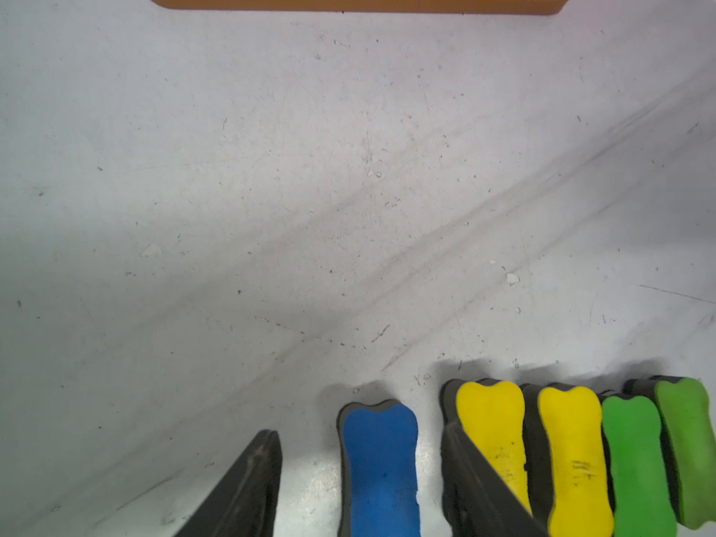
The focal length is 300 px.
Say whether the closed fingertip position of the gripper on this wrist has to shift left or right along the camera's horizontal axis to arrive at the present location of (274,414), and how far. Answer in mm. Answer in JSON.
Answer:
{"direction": "left", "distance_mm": 39}

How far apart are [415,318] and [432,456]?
6.7 cm

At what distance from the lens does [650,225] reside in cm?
20.8

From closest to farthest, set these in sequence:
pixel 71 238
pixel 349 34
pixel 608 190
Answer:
1. pixel 71 238
2. pixel 349 34
3. pixel 608 190

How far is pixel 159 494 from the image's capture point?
0.431 feet

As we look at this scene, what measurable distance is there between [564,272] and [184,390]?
0.221 meters

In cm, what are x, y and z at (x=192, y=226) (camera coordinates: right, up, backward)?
(-8.4, 2.0, -15.1)

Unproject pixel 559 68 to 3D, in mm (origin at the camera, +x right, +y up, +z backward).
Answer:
(140, 130, -213)

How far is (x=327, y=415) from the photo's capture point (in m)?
0.150

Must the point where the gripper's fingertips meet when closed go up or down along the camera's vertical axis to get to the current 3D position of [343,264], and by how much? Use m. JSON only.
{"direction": "up", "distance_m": 0.053}

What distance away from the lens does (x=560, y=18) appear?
22.0 cm

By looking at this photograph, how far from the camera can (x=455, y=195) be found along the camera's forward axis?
0.598 feet

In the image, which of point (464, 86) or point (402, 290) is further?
point (464, 86)

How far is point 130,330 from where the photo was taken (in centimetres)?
13.9

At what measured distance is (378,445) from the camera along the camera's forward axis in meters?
0.130

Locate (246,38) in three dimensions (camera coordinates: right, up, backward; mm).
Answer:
(-64, 123, -171)

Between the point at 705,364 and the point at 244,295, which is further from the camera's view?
the point at 705,364

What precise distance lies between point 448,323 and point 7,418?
20.7cm

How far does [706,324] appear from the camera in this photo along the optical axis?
20.5 cm

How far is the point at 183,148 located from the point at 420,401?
0.576 feet

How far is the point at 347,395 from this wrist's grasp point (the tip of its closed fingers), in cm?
5.9

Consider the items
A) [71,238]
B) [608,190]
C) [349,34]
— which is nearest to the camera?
[71,238]

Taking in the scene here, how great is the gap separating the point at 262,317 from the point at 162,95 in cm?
12.2

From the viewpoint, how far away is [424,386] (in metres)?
0.161

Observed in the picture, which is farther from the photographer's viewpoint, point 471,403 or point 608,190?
point 608,190

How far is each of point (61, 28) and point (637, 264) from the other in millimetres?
357

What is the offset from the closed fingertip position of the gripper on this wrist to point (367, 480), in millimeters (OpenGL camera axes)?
(5, -32, -31)
